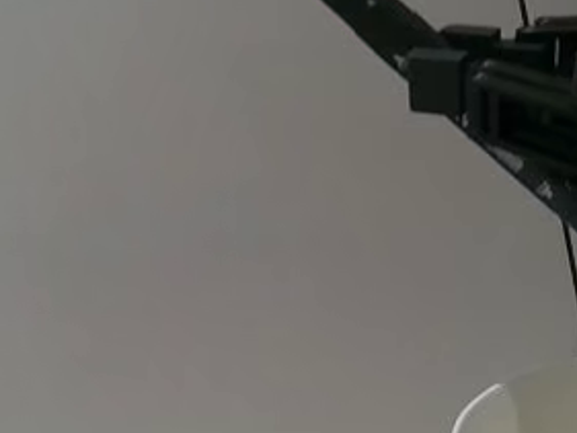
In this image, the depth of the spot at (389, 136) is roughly 40.8 centimeters.
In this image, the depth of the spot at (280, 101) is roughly 37.2 centimeters.
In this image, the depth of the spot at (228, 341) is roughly 36.7 centimeters.
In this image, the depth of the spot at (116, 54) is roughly 33.0 centimeters.
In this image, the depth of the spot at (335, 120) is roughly 38.9 centimeters.
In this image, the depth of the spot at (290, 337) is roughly 38.5 centimeters.
